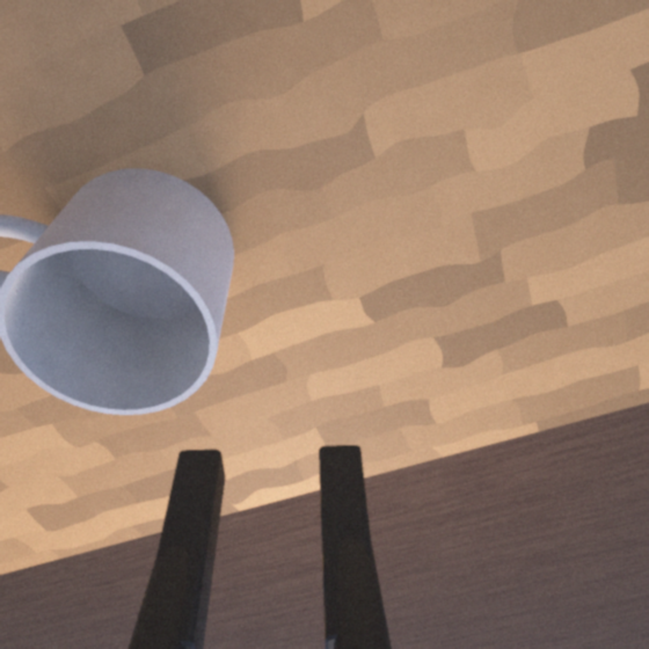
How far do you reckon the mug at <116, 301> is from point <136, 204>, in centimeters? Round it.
The distance is about 9 cm.

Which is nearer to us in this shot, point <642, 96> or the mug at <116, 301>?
Looks like point <642, 96>.

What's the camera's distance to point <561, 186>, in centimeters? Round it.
It's roughly 28 cm from the lens.

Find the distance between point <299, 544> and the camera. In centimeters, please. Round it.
Its depth is about 180 cm.

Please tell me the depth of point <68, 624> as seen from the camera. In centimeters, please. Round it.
202 cm or so.

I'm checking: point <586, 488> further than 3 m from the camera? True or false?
false

